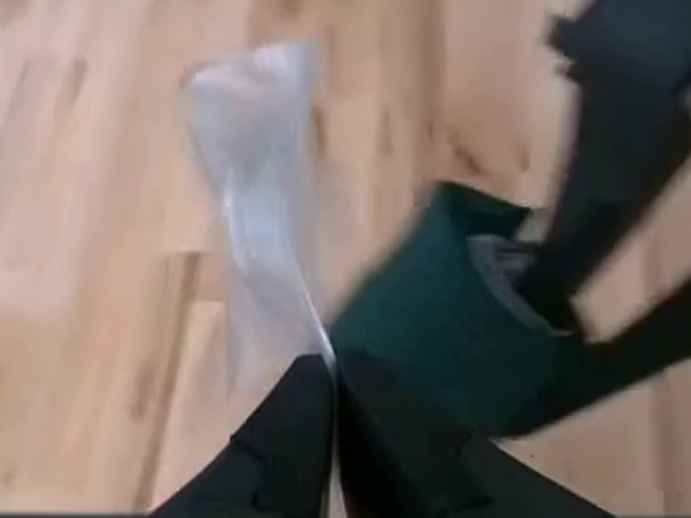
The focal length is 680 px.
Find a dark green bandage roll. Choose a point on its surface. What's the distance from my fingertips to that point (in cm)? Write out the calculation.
Where the fingertips would meet: at (331, 390), depth: about 11.0 cm
Dark green bandage roll: at (437, 316), depth: about 15.2 cm
Forward = object depth - fingertip depth = 15.2 - 11.0 = 4.2 cm
Right of the fingertips: about 2.8 cm
Down from the fingertips: about -0.9 cm
Straight-line distance = sqrt(forward^2 + right^2 + down^2) = sqrt(4.2^2 + 2.8^2 + (-0.9)^2) = 5.1 cm
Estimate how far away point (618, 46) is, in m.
0.123
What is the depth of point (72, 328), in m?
0.420
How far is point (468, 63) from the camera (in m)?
0.373
